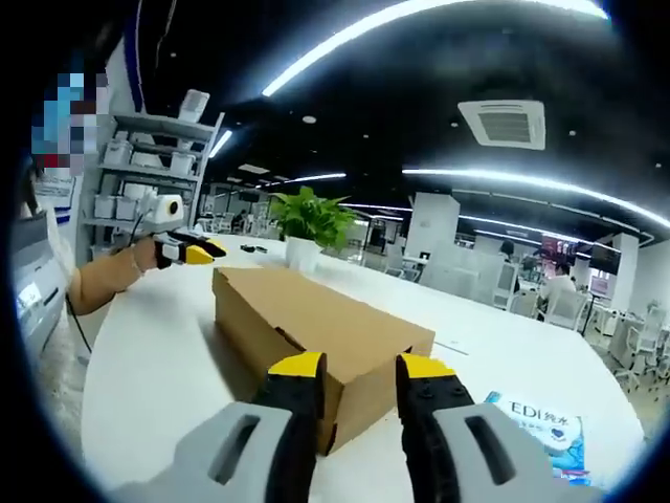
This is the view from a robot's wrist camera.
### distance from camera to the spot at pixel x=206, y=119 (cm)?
285.2

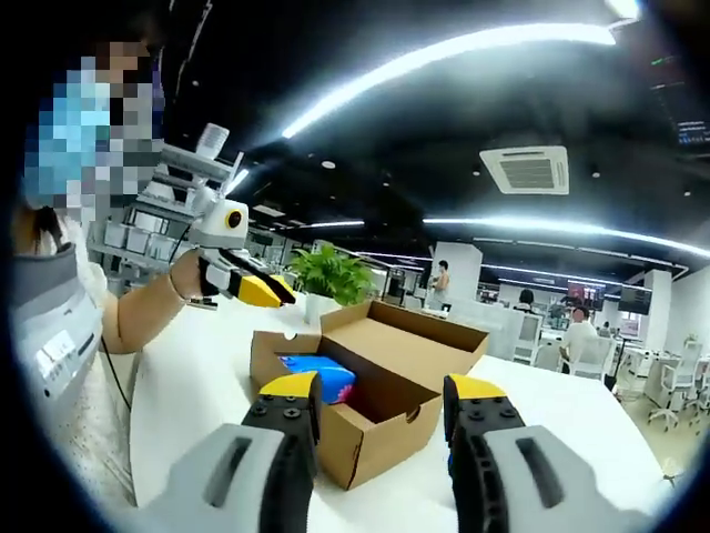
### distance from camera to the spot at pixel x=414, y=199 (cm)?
380.2

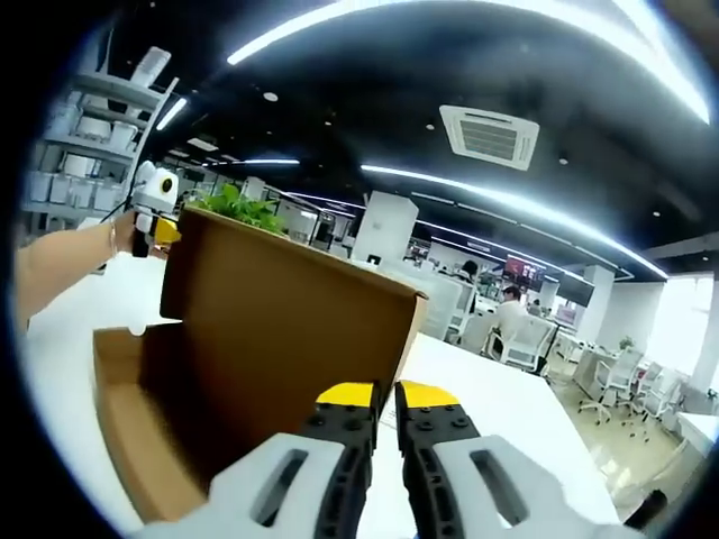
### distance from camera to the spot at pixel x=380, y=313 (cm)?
13.6

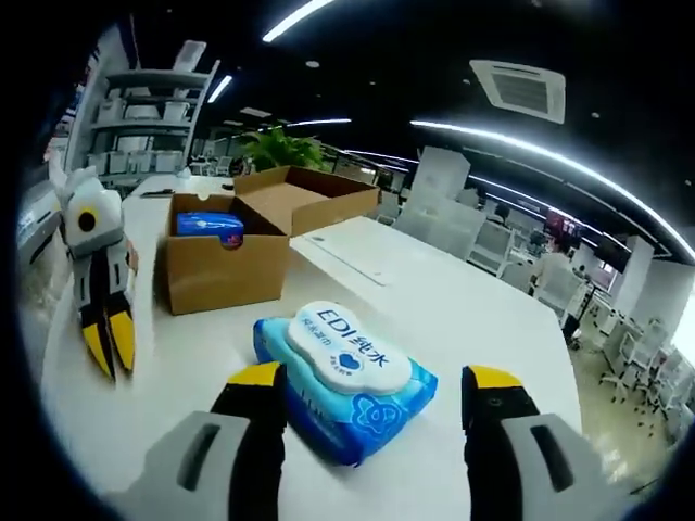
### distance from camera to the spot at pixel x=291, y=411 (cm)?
14.1

